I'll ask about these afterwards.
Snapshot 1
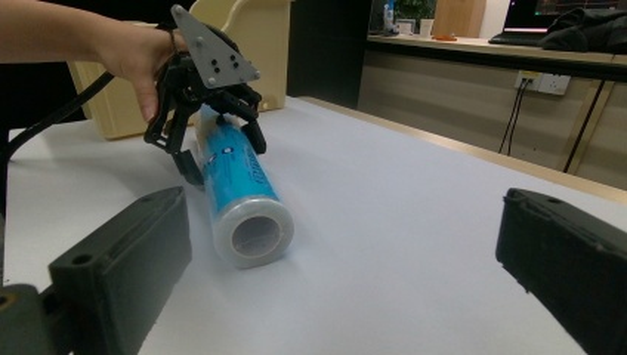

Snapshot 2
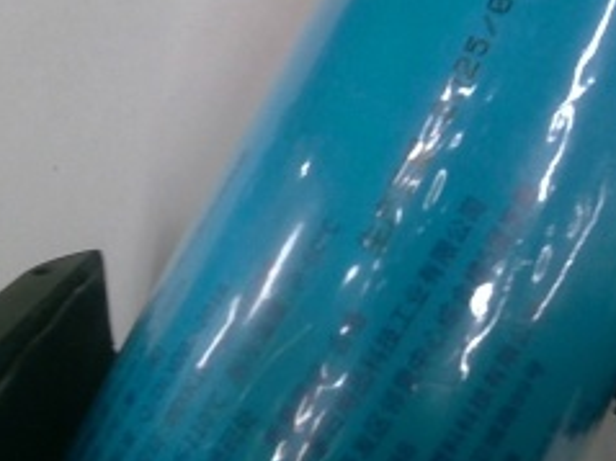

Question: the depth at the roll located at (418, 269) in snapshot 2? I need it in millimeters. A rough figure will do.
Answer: 56 mm

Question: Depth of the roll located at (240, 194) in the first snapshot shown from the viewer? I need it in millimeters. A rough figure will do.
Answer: 226 mm

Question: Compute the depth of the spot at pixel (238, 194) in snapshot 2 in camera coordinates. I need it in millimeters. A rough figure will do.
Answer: 64 mm

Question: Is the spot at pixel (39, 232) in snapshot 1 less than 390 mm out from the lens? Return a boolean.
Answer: true

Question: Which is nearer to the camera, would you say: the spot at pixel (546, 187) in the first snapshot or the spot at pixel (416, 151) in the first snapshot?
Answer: the spot at pixel (546, 187) in the first snapshot

